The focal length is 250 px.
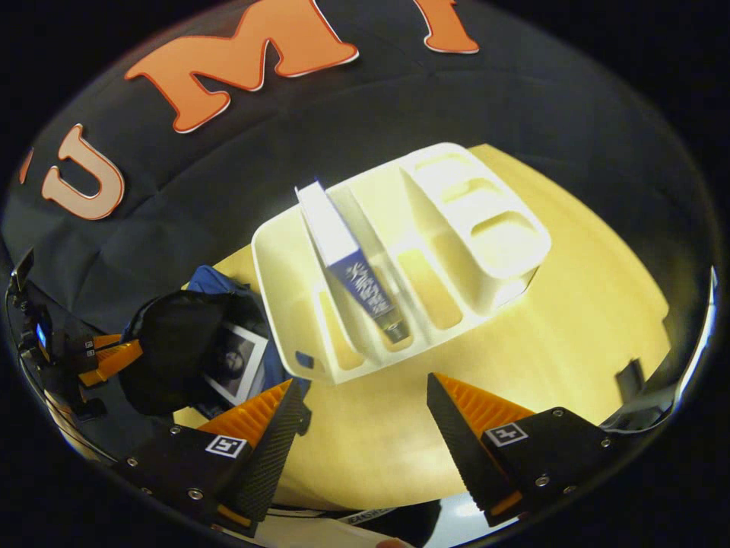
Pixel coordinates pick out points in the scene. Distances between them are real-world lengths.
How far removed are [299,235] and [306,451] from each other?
1.460 feet

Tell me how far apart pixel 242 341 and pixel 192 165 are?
1.304 feet

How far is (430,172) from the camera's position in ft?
1.026

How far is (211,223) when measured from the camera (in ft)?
1.650

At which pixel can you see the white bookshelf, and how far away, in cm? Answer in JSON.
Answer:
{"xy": [472, 221], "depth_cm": 27.1}

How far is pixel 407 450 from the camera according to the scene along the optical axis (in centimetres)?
28.7

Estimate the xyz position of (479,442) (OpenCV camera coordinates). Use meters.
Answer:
(0.045, 0.072, 0.065)

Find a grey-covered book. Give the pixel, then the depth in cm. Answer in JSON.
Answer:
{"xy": [235, 364], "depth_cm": 34.8}

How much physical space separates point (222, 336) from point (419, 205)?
1.366 ft

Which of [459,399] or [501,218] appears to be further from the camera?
[501,218]

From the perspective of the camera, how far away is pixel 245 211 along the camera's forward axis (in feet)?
1.714

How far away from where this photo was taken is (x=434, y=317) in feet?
1.262

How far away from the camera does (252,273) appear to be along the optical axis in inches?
22.10

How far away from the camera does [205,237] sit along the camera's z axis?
0.532 metres

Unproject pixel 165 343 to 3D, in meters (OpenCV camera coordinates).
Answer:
(-0.266, 0.104, 0.236)

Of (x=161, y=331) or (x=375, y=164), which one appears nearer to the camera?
(x=161, y=331)

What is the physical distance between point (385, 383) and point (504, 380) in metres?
0.192

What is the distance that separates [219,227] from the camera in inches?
20.74

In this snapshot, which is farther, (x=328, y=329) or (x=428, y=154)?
(x=328, y=329)
